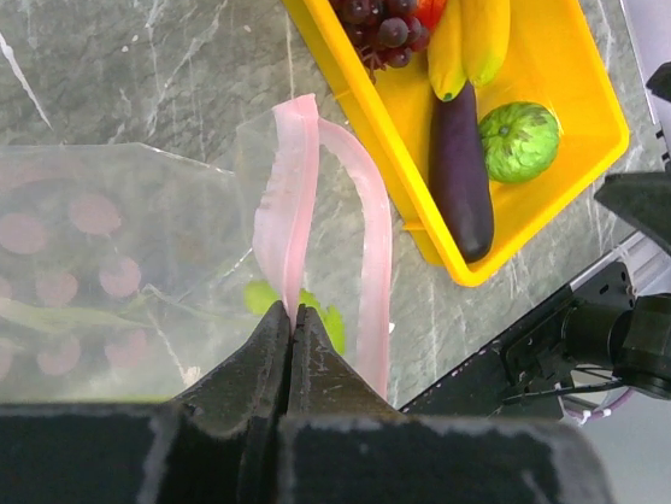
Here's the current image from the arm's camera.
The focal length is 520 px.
distance camera the point at 649,468
Use a full sentence. -> Seen from the camera, the point at 649,468 lies at a depth of 64.4 cm.
Could you work out the distance between the point at 377,152 and the point at 649,468? Use a full sentence. -> The distance of the point at 377,152 from the point at 649,468 is about 53.9 cm.
Pick the farther one: the point at 594,427 or the point at 122,150. Use a full sentence. -> Checking the point at 594,427 against the point at 122,150, the farther from the camera turns out to be the point at 594,427.
What distance is the point at 600,292 from the camera at? Tell me briefly. -> The depth of the point at 600,292 is 58.1 cm.
Estimate how far from the lens the point at 377,152 is. Use a full sentence. -> The point at 377,152 appears at a camera distance of 42.5 cm.
Distance of the point at 102,48 from the lens? Use a full sentence. -> Measured from the camera, the point at 102,48 is 35.2 cm away.
Find the real distance, not the image one, between the point at 102,48 and the point at 594,427. Use a full sentence. -> Measured in 3D, the distance from the point at 102,48 to the point at 594,427 is 61.5 cm.
How far away from the viewer does the point at 417,378 sit? Use a full sentence. -> The point at 417,378 appears at a camera distance of 48.2 cm.
